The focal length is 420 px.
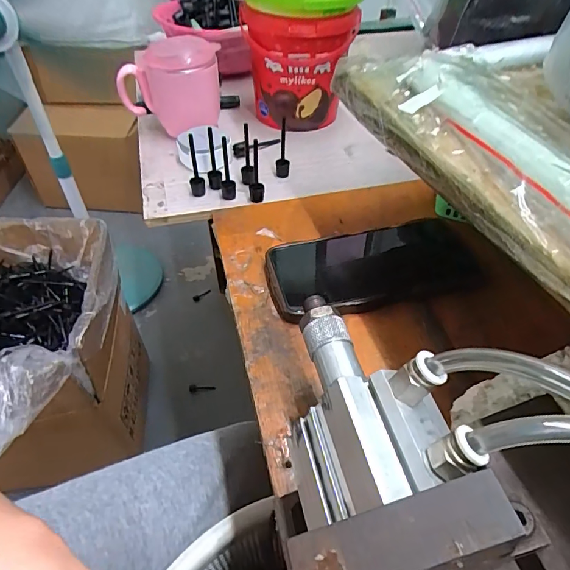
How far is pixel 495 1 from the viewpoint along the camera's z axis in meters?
0.358

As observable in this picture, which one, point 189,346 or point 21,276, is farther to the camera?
point 189,346

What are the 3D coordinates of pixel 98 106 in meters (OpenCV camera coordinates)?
(-0.631, -0.605, 1.439)

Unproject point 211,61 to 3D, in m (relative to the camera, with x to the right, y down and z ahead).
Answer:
(-0.079, -0.239, 0.454)

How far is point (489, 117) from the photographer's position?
219 millimetres

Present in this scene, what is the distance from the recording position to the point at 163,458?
16.42 inches

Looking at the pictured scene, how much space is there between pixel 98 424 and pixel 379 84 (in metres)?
0.698

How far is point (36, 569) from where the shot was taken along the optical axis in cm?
17.4

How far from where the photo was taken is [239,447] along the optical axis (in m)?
0.442

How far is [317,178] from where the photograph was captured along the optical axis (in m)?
0.464

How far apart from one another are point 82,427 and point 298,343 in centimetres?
57.9

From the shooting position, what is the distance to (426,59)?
268 mm

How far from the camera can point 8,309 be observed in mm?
774

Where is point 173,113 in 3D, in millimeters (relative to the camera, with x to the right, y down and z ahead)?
(-149, -231, 570)

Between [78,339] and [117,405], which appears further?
[117,405]

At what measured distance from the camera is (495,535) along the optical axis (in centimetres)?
12.3

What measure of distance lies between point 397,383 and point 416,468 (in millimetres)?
32

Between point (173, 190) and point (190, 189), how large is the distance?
2.0cm

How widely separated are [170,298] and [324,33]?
0.968 metres

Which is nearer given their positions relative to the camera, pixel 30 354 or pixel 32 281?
pixel 30 354

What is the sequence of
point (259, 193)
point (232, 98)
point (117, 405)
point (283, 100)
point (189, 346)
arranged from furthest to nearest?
point (189, 346), point (117, 405), point (232, 98), point (283, 100), point (259, 193)

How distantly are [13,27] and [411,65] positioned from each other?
2.539 ft

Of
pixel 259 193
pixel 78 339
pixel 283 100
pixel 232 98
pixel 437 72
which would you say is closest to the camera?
pixel 437 72
